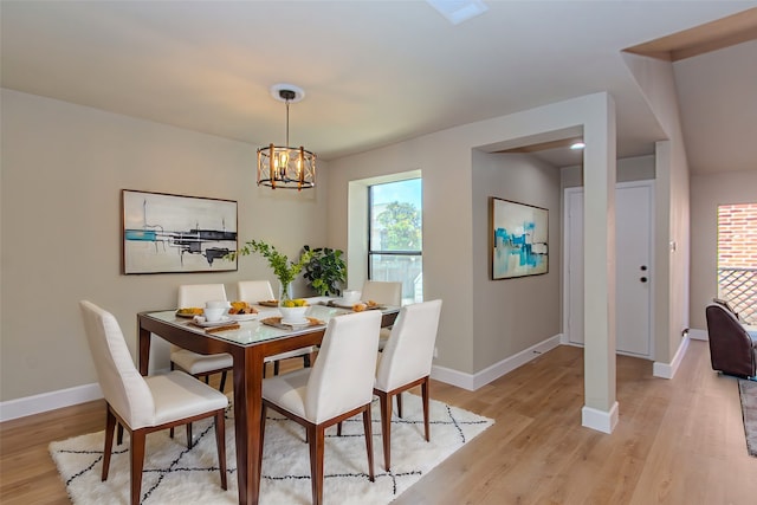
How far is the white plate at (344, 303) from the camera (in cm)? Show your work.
Endpoints: (332, 299), (359, 302)
Physical span ~ 20.3 cm
Span in pixels = sqrt((359 - 332)**2 + (302 - 299)**2) = 27 px
Focal length ~ 390 px
Depth = focal length * physical span / span in pixels = 390 * 20.3 / 27 = 293.2 cm
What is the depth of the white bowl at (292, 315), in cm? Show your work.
Endpoints: (279, 310), (308, 309)
Physical span ~ 16.0 cm
Span in pixels = sqrt((308 - 279)**2 + (310 - 309)**2) = 29 px
Depth = focal length * physical span / span in pixels = 390 * 16.0 / 29 = 215.2 cm
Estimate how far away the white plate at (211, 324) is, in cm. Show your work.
Endpoints: (191, 321), (234, 322)
Physical span ~ 24.0 cm
Span in pixels = sqrt((234 - 191)**2 + (322 - 321)**2) = 43 px
Depth = focal length * physical span / span in pixels = 390 * 24.0 / 43 = 217.7 cm
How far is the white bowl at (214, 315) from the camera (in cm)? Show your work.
Endpoints: (203, 314), (225, 314)
Physical span ~ 12.1 cm
Span in pixels = 225 - 203 = 22 px
Depth = focal length * physical span / span in pixels = 390 * 12.1 / 22 = 214.5 cm
